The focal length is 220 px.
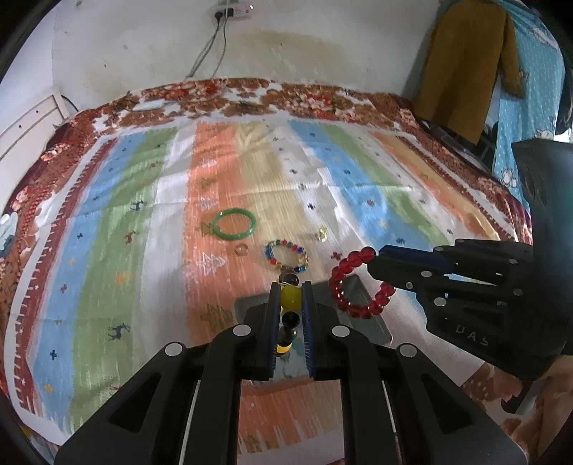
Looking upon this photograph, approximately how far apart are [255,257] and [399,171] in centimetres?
52.9

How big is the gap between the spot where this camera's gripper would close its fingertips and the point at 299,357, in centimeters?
13.7

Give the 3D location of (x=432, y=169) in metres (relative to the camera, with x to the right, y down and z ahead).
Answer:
(0.543, -0.255, 0.686)

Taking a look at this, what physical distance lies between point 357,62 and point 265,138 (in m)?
0.87

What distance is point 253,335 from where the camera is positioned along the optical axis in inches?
2.82

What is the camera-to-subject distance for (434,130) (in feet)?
3.08

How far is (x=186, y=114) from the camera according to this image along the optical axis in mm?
663

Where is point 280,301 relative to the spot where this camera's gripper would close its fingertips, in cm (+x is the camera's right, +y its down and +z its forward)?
(-0.5, -0.4, -3.0)

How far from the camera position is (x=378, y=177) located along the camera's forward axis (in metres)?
0.54

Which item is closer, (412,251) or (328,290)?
(412,251)

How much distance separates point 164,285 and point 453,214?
2.246 feet

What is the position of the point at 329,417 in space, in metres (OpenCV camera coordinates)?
(0.042, 0.196, 0.176)

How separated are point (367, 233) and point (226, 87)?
2.921 ft

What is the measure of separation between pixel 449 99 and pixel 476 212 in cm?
74.4

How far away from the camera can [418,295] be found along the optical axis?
0.10 metres

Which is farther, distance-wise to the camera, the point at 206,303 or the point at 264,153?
the point at 264,153

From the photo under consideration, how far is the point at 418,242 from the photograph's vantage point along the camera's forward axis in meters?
0.39

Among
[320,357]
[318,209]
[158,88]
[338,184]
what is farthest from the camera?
[158,88]

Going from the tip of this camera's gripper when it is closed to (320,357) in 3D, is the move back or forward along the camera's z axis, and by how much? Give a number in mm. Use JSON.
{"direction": "back", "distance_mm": 67}

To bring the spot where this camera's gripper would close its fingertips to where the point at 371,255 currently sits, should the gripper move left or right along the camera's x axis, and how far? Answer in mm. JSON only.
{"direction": "right", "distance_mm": 60}

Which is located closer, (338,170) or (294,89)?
(338,170)

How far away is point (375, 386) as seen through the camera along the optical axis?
47mm

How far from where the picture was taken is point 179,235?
321 mm

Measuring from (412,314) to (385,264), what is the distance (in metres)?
0.19

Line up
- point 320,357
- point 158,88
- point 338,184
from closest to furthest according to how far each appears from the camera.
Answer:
point 320,357 < point 338,184 < point 158,88

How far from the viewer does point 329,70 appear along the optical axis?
910 millimetres

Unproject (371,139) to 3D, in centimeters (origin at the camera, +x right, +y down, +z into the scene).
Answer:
(30.9, -36.9, 73.9)
